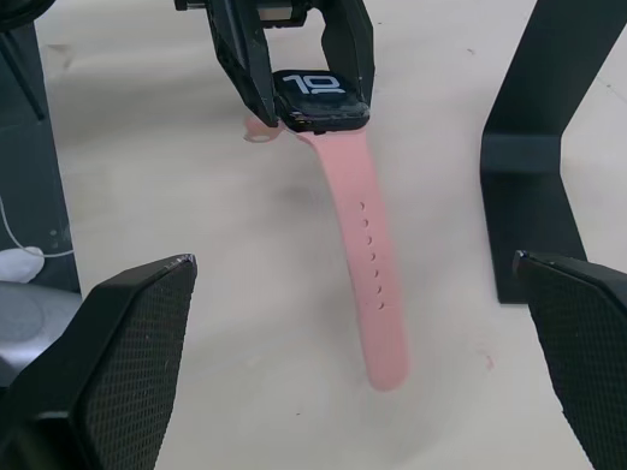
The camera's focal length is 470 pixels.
Find the real distance, not the image one, between the point at <229, 28> and the point at <248, 89>. 1.0 inches
Find the depth of the point at <90, 314>. 2.7 inches
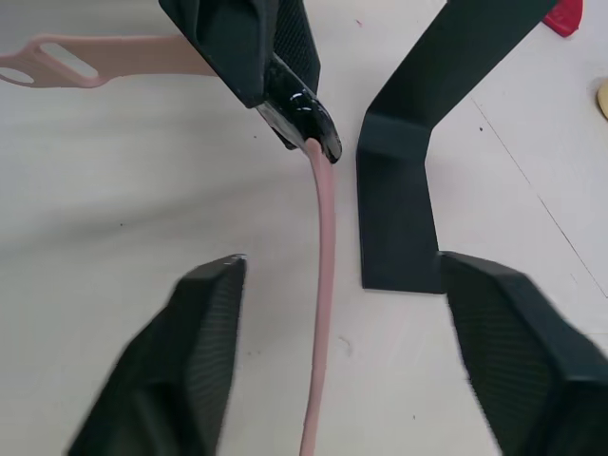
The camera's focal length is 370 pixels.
Find the real distance, not the image one, between the point at <101, 229> and the point at <536, 174>. 12.1 inches
Find the depth of the point at <101, 229>. 6.5 inches
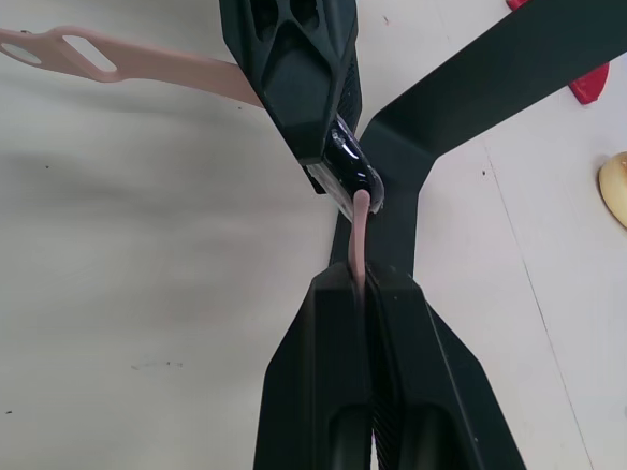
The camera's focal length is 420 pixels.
Find the real distance, not the image one, between the point at <606, 240> and the point at <127, 151>. 15.6 inches
Find the depth of the point at <383, 129>. 9.2 inches
